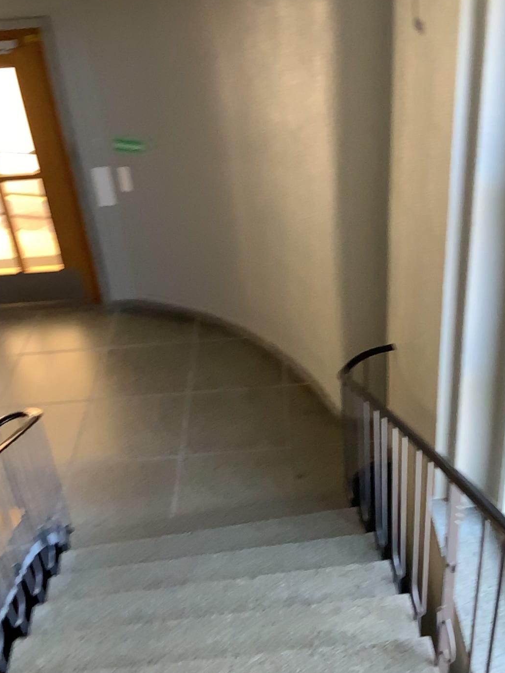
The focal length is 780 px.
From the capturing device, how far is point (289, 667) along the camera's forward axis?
2.82 meters

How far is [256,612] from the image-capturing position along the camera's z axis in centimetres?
324

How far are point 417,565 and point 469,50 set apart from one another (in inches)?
76.3

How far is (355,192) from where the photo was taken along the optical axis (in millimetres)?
4468

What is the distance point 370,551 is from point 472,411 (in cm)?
92

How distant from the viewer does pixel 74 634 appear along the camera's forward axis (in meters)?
3.29

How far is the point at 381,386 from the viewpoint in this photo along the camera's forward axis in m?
4.76

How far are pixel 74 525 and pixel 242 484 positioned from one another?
1040 millimetres

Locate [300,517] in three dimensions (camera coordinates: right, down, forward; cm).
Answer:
(27, 100, 435)

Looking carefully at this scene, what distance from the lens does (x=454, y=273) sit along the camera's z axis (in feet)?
9.86

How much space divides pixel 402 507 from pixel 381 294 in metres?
1.95

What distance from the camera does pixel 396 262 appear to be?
4394 mm

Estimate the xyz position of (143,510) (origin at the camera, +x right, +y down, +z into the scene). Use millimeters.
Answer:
(-638, 1024, 4669)

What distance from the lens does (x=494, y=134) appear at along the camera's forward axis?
2625mm

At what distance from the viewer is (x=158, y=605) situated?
344 cm

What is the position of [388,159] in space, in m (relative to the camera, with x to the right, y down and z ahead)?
(0.76, -0.98, 4.26)
